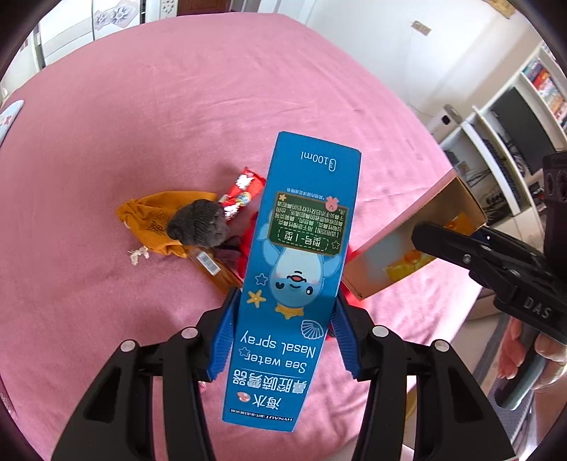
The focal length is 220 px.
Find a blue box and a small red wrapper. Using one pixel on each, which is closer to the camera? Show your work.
Blue box: at (296, 261), depth ≈ 10.5 cm
Small red wrapper: at (248, 184), depth ≈ 32.9 cm
Compare the depths: 10.5 < 32.9
Closer: blue box
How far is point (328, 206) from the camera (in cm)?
10.7
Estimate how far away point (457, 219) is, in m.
0.104
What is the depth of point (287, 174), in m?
0.106
